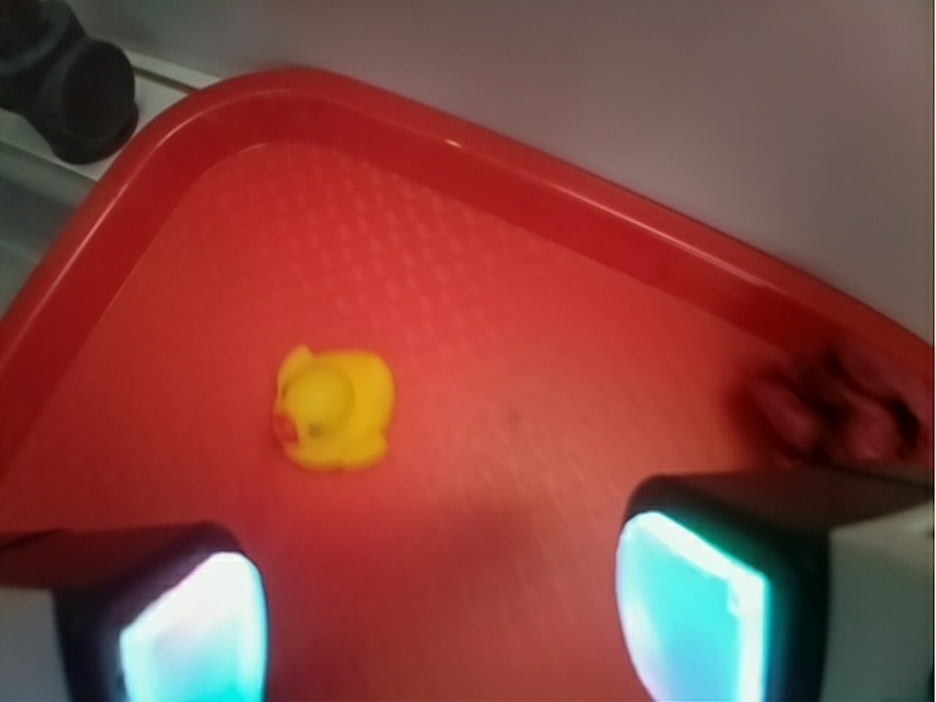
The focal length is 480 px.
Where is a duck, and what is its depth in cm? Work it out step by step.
Location: (332, 408)
Edge pixels: (328, 468), (339, 351)
Span in the image = sqrt((339 - 328)^2 + (468 - 351)^2) = 118 px
Physical span: about 3.2 cm
Depth = focal length * physical span / span in the image = 480 * 3.2 / 118 = 13.0 cm
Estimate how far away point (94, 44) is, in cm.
14.4
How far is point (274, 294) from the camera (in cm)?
14.8
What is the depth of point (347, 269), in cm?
15.1
